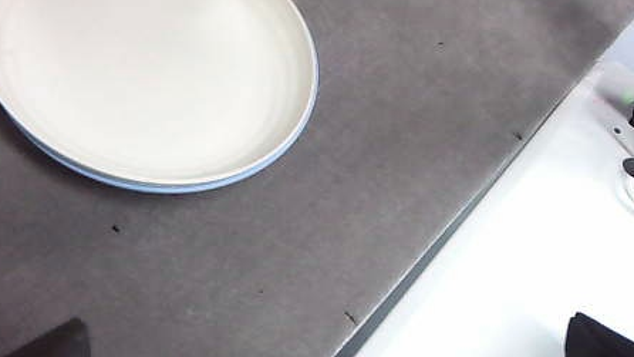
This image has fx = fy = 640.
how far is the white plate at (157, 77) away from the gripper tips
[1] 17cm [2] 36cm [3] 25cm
[2] 36cm
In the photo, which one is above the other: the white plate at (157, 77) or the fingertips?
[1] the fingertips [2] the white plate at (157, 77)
[2] the white plate at (157, 77)
